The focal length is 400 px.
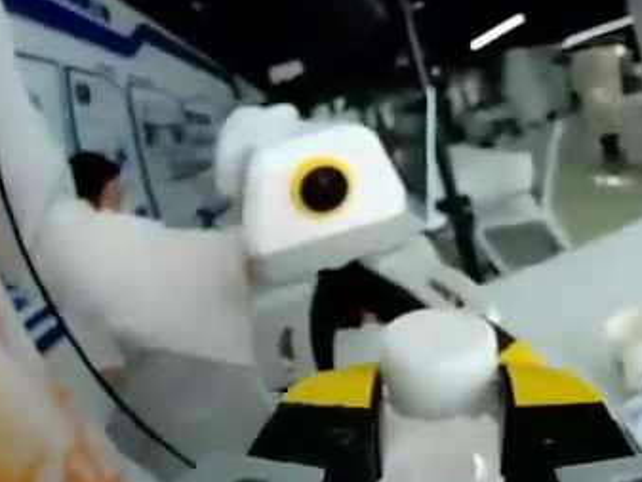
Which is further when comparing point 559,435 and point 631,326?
point 631,326

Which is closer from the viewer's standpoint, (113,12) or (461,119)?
(113,12)

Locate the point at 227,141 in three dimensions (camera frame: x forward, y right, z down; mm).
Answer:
(194, -48, -47)

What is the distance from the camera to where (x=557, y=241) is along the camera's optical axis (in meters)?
1.452

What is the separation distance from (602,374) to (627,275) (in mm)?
264

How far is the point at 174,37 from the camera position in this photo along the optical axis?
3.812 metres

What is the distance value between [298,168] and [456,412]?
11.1 cm

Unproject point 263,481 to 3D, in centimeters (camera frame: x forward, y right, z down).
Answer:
(6.2, -1.3, 4.2)

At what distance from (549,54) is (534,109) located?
2.514 ft

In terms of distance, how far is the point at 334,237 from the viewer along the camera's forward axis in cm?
18.0

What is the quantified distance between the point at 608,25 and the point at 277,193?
17.162ft

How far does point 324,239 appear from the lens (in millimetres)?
179

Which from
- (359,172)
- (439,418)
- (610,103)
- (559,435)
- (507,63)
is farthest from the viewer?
(507,63)

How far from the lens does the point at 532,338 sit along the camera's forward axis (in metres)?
0.513

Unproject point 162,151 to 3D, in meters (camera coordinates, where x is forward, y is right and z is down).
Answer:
(3.439, -1.479, -0.742)

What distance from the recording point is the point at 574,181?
3594 millimetres

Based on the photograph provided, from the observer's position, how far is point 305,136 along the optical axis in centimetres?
16.8

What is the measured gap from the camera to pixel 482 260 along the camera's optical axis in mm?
1559

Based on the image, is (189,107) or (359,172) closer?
(359,172)

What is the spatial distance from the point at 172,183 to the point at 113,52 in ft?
4.202

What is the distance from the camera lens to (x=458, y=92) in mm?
4492

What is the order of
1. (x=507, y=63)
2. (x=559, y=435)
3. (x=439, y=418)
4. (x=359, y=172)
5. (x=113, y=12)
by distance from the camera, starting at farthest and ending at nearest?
(x=507, y=63) → (x=113, y=12) → (x=359, y=172) → (x=439, y=418) → (x=559, y=435)

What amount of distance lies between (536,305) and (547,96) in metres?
4.591
